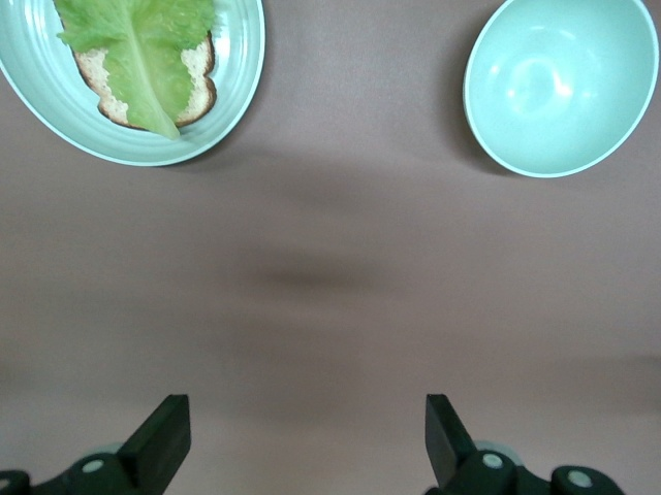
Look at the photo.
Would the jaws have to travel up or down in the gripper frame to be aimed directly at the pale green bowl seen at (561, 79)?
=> up
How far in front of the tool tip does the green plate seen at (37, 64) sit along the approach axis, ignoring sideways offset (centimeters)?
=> roughly 15.5cm
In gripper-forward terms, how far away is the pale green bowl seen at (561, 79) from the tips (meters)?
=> roughly 0.169m
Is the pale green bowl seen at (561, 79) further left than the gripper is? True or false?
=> false
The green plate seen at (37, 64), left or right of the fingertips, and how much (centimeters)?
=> 21.5cm to the left
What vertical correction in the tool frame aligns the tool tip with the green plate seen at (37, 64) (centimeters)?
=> 19.2cm up
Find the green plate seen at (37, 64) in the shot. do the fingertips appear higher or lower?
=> lower
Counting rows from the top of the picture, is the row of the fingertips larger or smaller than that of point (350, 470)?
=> smaller
